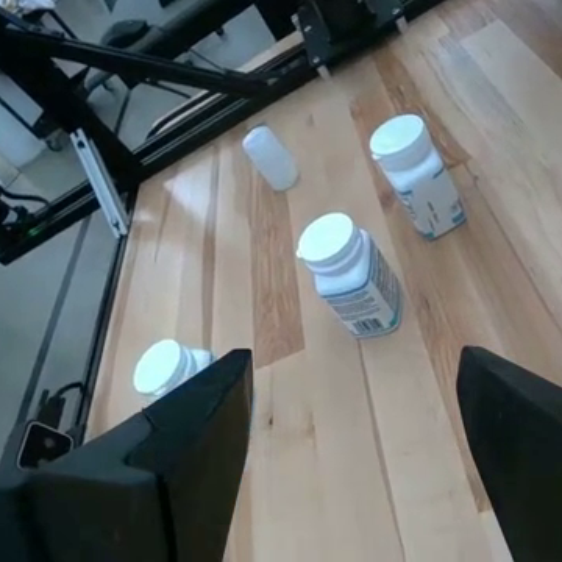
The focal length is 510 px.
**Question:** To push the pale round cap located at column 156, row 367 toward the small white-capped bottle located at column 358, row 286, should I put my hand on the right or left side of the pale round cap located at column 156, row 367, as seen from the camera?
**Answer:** Left

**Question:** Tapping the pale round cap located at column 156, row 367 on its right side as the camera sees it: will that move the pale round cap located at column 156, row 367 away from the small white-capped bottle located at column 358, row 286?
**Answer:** Yes

